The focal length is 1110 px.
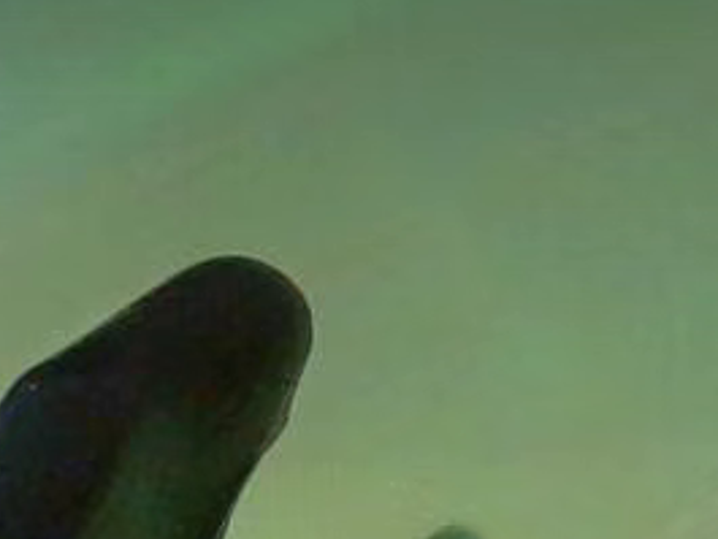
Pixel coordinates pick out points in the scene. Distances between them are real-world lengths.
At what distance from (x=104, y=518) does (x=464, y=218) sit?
0.252 meters

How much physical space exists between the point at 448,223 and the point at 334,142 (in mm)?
52

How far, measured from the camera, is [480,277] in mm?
299

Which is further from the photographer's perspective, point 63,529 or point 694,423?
point 694,423

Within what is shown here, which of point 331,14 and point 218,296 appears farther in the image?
point 331,14

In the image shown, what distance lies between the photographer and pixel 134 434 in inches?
2.95

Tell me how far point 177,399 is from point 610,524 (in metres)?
0.182

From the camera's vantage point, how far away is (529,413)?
0.266m

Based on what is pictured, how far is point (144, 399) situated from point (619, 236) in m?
0.241

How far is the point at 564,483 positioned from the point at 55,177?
0.187 m

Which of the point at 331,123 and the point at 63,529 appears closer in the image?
the point at 63,529

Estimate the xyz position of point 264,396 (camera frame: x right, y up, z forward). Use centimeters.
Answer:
(-0.8, -1.1, 9.8)

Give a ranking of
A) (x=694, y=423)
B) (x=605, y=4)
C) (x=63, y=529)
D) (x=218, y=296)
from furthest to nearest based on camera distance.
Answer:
(x=605, y=4) > (x=694, y=423) > (x=218, y=296) > (x=63, y=529)

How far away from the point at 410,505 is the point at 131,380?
18.2 centimetres

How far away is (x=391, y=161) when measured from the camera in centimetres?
33.7

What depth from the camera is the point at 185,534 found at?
8.3 cm

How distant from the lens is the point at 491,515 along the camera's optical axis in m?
0.249

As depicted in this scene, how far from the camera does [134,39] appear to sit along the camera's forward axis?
0.397 m

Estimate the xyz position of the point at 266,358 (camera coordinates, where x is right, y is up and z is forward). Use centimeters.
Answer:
(-0.8, -0.8, 9.8)

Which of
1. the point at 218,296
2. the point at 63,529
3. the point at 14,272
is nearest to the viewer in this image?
the point at 63,529

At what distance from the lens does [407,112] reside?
0.351 meters

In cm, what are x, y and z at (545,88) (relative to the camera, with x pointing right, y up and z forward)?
(6.0, 5.8, 35.1)

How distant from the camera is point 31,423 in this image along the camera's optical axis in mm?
75
